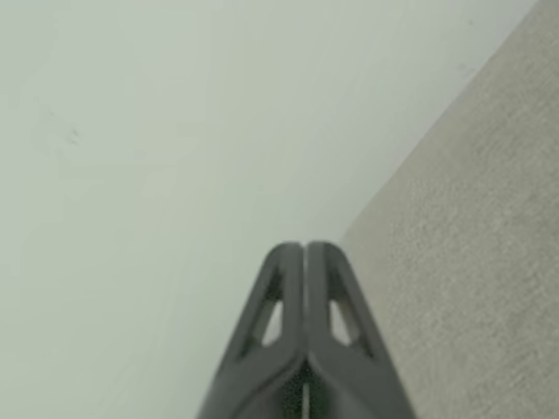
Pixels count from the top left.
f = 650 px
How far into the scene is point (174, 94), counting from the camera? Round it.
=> ~26 in
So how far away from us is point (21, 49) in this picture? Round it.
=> ~26 in
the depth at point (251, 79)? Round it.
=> ~25 in
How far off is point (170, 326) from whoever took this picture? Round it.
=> ~34 in
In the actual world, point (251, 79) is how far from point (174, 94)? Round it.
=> ~3 in
